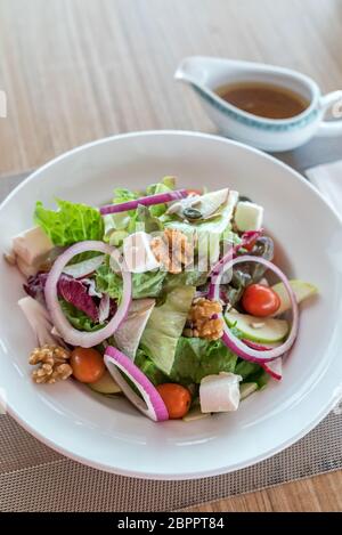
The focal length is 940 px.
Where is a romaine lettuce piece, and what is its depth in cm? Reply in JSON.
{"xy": [167, 327], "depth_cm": 66.0}
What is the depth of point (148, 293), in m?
0.66
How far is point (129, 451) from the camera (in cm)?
61.9
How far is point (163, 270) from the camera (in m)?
0.67
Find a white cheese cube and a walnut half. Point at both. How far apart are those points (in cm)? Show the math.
White cheese cube: at (219, 392), depth ≈ 63.5 cm
Walnut half: at (172, 250), depth ≈ 66.9 cm
Offset across the image ≈ 10.2 cm
Depth offset = 66.9 - 63.5 = 3.4 cm
Distance = √(offset across the image² + depth offset²) = √(10.2² + 3.4²) = 10.8 cm
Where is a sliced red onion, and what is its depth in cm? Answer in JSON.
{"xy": [56, 306], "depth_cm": 67.0}
